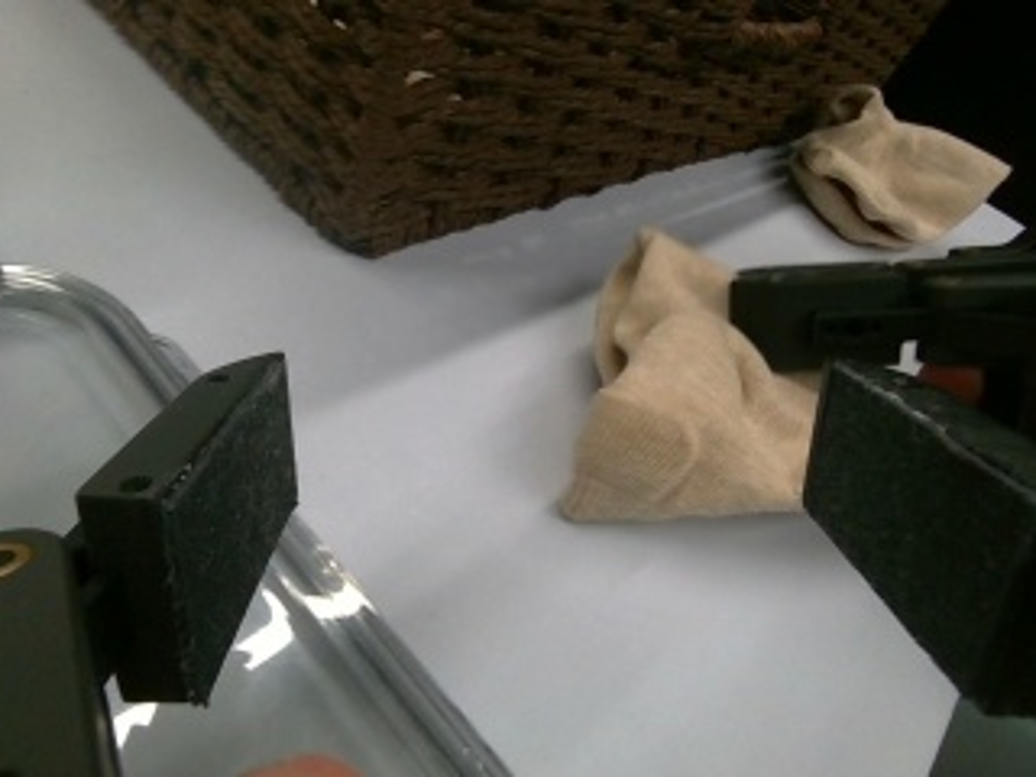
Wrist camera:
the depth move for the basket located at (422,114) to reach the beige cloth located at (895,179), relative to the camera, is farther
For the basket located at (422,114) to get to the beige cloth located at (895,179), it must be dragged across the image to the right.
